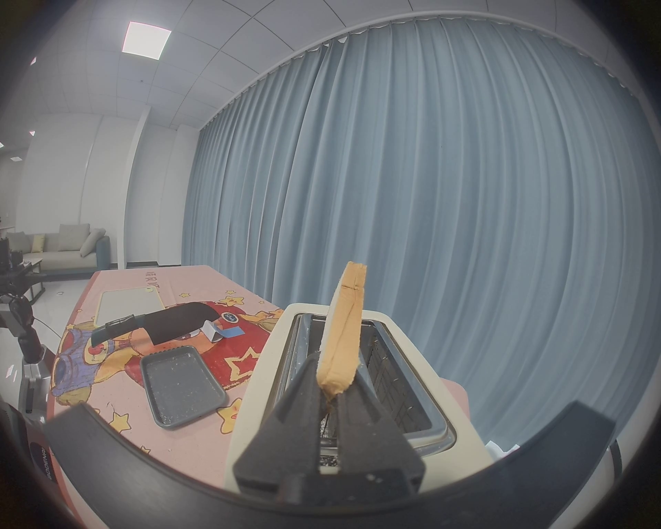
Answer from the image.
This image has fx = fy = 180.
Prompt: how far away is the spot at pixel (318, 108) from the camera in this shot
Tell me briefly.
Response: Looks like 1.02 metres.

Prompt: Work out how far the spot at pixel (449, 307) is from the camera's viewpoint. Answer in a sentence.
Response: Its depth is about 0.69 metres.

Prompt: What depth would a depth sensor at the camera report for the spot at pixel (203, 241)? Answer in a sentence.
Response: The spot at pixel (203, 241) sits about 2.16 metres away.

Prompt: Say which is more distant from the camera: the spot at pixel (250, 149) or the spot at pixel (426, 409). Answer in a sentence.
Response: The spot at pixel (250, 149) is farther.

